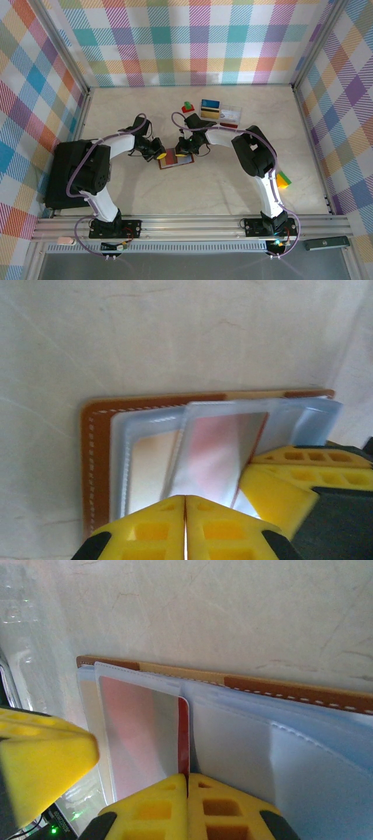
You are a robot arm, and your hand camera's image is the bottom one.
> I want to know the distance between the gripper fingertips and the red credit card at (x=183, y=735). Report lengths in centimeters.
The fingertips are 2.4 cm from the red credit card at (x=183, y=735).
